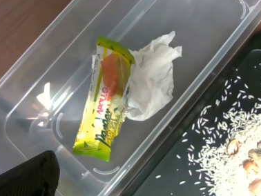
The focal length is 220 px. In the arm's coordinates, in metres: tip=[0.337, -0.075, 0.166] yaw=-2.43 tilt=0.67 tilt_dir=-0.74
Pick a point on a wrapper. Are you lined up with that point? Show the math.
Wrapper: pixel (110, 105)
Spot straight below the gripper: (178, 152)
Error right in the picture ~ -0.072 m
Error up in the picture ~ 0.049 m
Picture right, in the arm's axes = (cos(yaw), sin(yaw)) = (cos(-2.43), sin(-2.43)) = (-0.757, -0.653)
Picture up, in the arm's axes = (-sin(yaw), cos(yaw)) = (0.653, -0.757)
Move = error right * picture right + error up * picture up = -0.072 * (-0.757, -0.653) + 0.049 * (0.653, -0.757) = (0.087, 0.010) m
Goal = tip + move = (0.337, -0.075) + (0.087, 0.010) = (0.424, -0.065) m
Length of the move = sqrt(0.087**2 + 0.010**2) = 0.088 m
Lined up (within 0.02 m)? 0.088 >= 0.02, so no
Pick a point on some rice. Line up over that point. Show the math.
Rice: pixel (248, 151)
Spot straight below the gripper: (178, 152)
Error right in the picture ~ 0.080 m
Error up in the picture ~ 0.001 m
Picture right, in the arm's axes = (cos(yaw), sin(yaw)) = (cos(-2.43), sin(-2.43)) = (-0.757, -0.653)
Picture up, in the arm's axes = (-sin(yaw), cos(yaw)) = (0.653, -0.757)
Move = error right * picture right + error up * picture up = 0.080 * (-0.757, -0.653) + 0.001 * (0.653, -0.757) = (-0.060, -0.053) m
Goal = tip + move = (0.337, -0.075) + (-0.060, -0.053) = (0.277, -0.128) m
Length of the move = sqrt((-0.060)**2 + (-0.053)**2) = 0.080 m
Lined up to begin with (within 0.02 m)? 0.080 >= 0.02, so no
